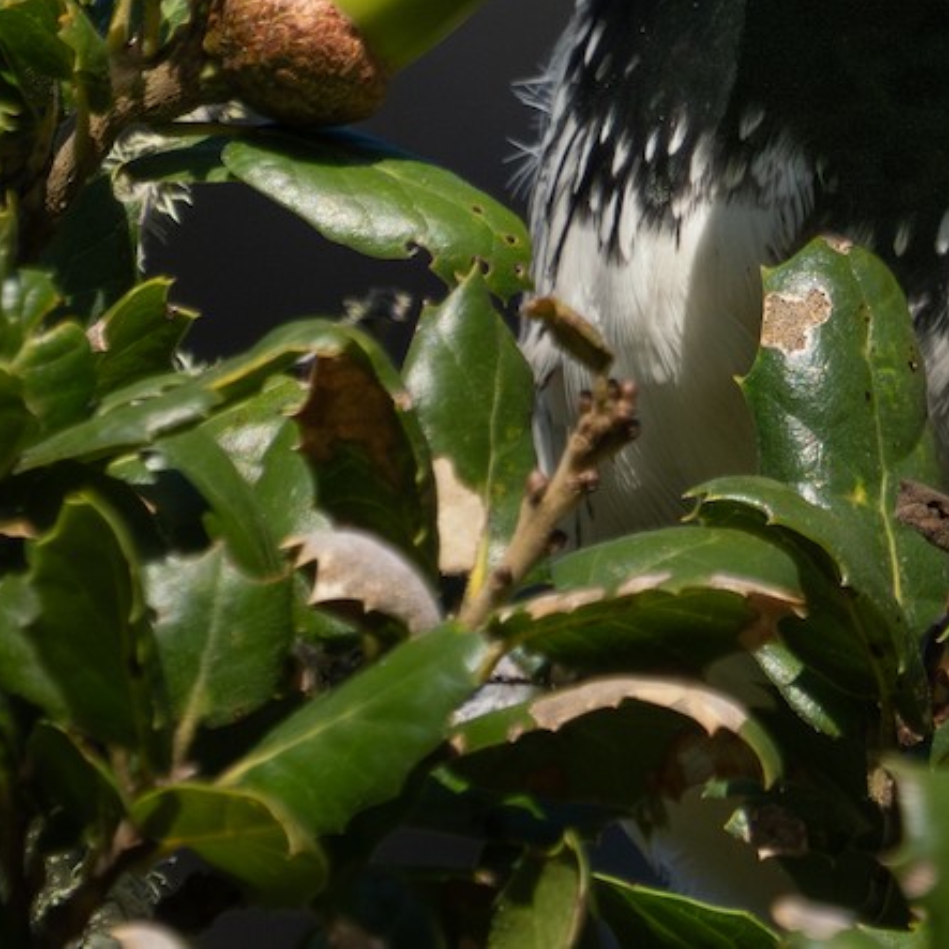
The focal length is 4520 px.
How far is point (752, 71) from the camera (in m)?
0.45
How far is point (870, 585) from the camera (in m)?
0.30
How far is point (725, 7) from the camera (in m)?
0.45
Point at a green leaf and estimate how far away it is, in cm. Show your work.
Pixel: (363, 196)
Opposite edges: (131, 161), (528, 247)
Span in the image = √((528 - 131)² + (247 - 161)²) = 406 px
True span ≈ 2.7 cm
Distance = focal length × true span / span in the image = 4520 × 2.7 / 406 = 30.1 cm
